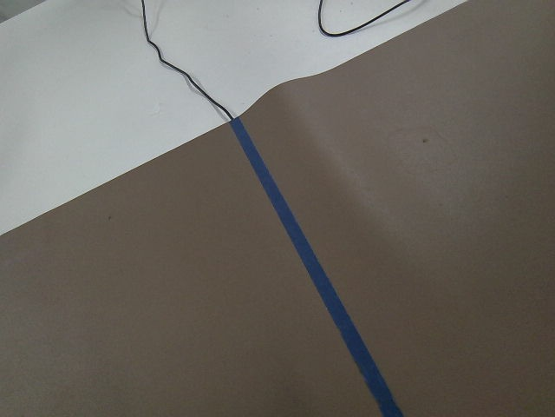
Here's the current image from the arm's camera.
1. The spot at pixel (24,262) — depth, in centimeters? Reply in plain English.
The depth of the spot at pixel (24,262) is 34.2 cm.
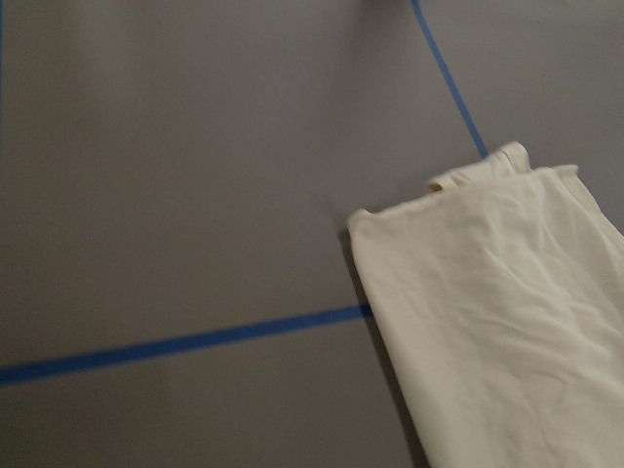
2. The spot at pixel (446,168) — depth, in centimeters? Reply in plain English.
The depth of the spot at pixel (446,168) is 40.6 cm.
